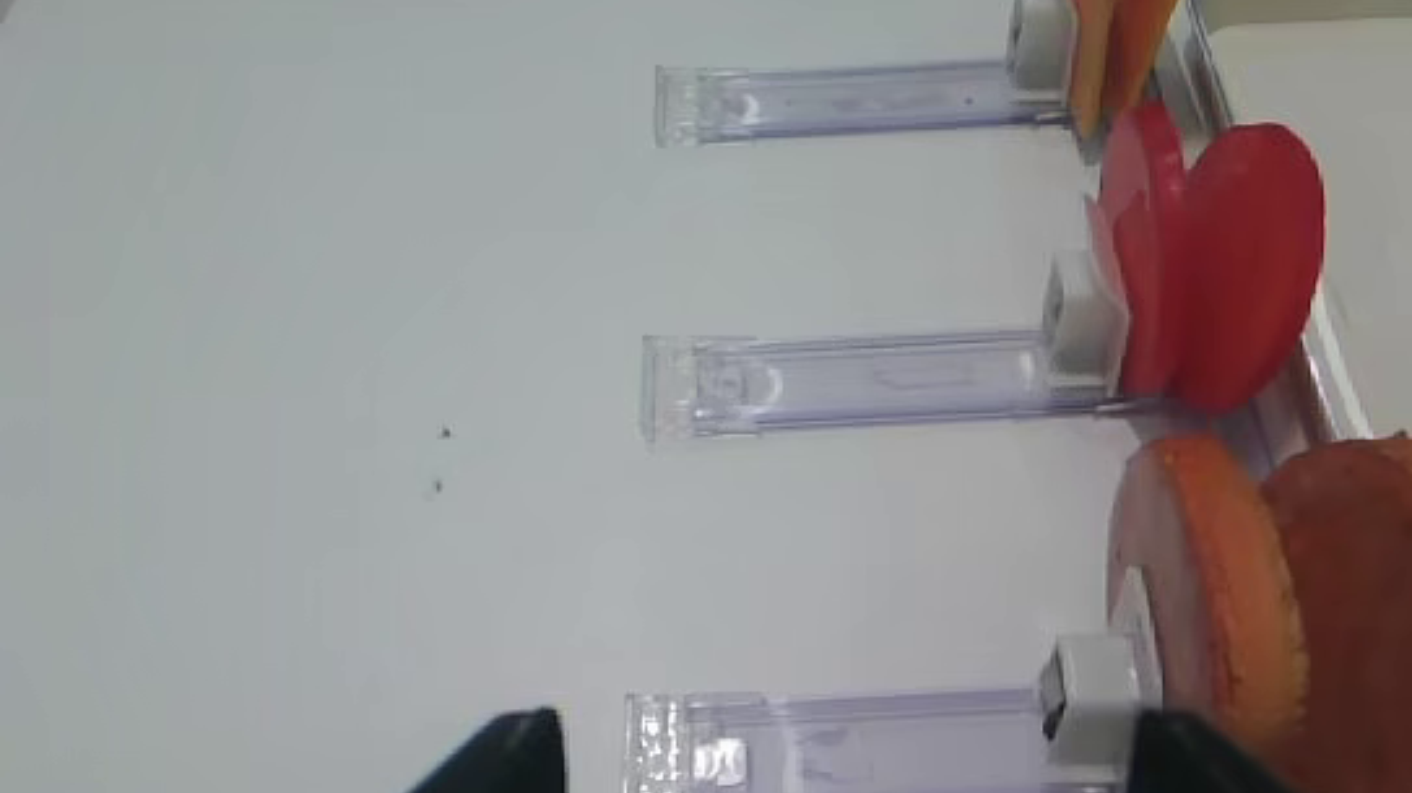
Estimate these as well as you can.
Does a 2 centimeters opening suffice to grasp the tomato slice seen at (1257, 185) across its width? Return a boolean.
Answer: False
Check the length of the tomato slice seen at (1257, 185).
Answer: About 0.079 meters.
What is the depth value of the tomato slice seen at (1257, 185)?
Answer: I'd estimate 0.352 meters.
